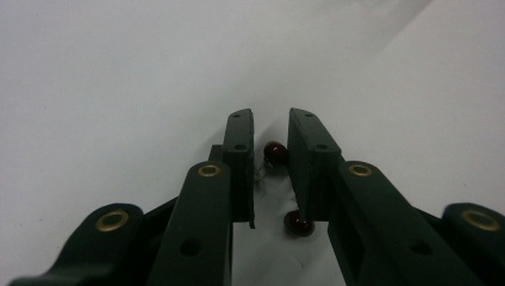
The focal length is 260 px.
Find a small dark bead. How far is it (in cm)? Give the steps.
Pixel: (299, 228)
Edge pixels: (285, 216), (310, 234)
Apparent size = sqrt((310 - 285)**2 + (234 - 216)**2) = 31 px
Real size ~ 1.1 cm
Depth = focal length * real size / apparent size = 260 * 1.1 / 31 = 9.2 cm
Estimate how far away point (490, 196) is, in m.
0.10
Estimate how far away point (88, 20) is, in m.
0.14
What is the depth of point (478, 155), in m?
0.11
